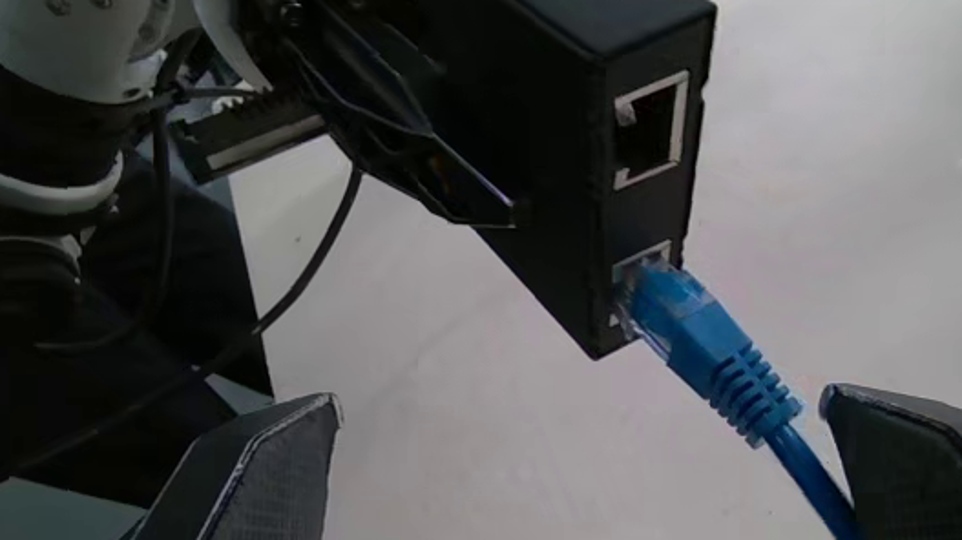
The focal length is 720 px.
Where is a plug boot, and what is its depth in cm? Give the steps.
Location: (698, 331)
Endpoints: (630, 270), (784, 424)
Size in pixels = √((784 − 630)² + (424 − 270)²) = 218 px
Physical size ≈ 3.5 cm
Distance = focal length × physical size / size in pixels = 720 × 3.5 / 218 = 11.6 cm
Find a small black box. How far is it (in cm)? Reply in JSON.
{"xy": [572, 103], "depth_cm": 9.8}
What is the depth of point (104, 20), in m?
0.19
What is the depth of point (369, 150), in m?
0.13
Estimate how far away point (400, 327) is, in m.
0.34
